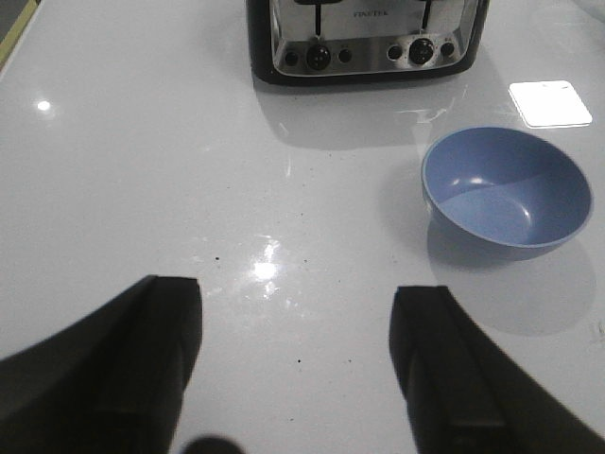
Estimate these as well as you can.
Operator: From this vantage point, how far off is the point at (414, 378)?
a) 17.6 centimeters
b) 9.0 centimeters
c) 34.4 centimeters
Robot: b)
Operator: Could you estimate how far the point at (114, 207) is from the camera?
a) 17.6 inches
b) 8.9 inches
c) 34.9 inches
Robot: a)
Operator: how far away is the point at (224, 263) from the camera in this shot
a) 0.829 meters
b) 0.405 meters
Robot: b)
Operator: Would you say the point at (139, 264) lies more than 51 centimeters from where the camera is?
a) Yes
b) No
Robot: b)
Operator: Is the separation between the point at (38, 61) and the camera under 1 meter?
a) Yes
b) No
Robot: a)
